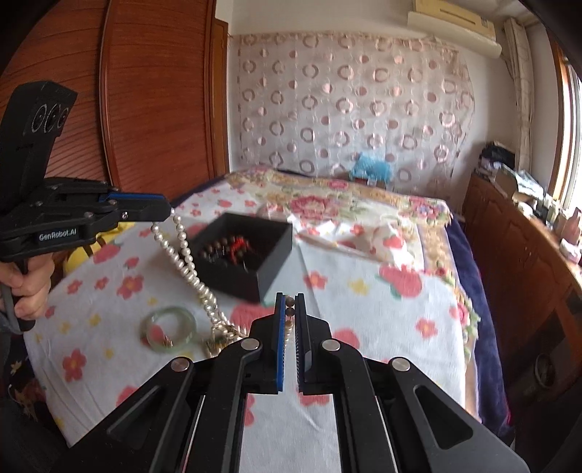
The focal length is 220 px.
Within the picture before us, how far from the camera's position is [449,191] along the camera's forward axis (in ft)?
5.444

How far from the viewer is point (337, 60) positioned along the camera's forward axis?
4.687ft

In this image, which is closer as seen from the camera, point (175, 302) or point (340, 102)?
point (175, 302)

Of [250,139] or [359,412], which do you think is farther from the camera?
[250,139]

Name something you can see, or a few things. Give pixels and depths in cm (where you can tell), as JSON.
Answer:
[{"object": "green bangle", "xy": [169, 329]}, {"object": "bed", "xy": [363, 277], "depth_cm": 32.9}, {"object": "open black box", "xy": [271, 267], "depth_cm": 29.4}, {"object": "wooden headboard panel", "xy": [152, 109], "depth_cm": 78.2}, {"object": "necklace", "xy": [182, 255]}]

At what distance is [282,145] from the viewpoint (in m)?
2.061

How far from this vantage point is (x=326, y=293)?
301 mm

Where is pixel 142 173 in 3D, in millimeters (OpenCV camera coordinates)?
(-706, -342, 865)

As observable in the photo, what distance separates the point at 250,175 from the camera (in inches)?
55.38

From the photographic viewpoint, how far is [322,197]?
4.106ft

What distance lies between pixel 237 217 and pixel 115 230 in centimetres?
51.4

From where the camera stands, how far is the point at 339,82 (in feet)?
5.065

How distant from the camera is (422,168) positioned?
1.665 m

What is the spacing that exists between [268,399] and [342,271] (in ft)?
0.713

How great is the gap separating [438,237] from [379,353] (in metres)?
0.956

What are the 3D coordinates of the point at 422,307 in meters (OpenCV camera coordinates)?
(0.189, 0.090, 0.272)

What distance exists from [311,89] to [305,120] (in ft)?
1.054

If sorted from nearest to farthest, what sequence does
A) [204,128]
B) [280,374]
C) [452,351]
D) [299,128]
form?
[280,374] → [452,351] → [204,128] → [299,128]
